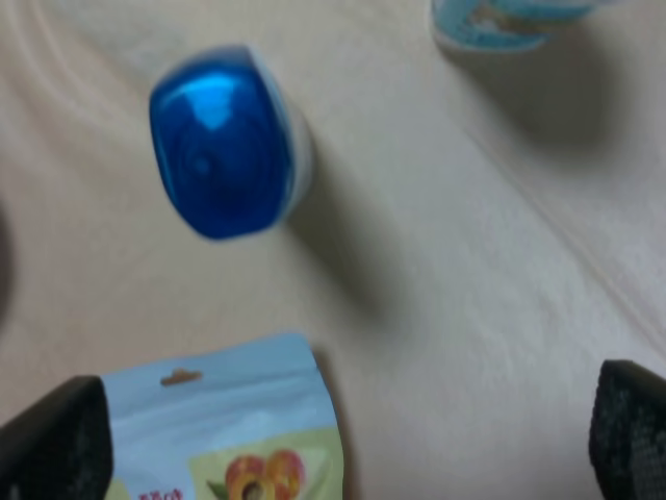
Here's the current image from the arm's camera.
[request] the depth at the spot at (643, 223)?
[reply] It's 12.9 in away.
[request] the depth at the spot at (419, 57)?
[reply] It's 12.4 in away.
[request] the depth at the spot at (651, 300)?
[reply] It's 13.1 in away.
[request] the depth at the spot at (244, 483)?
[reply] It's 12.8 in away.
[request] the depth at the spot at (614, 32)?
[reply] It's 12.3 in away.
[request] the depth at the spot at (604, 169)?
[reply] It's 12.7 in away.
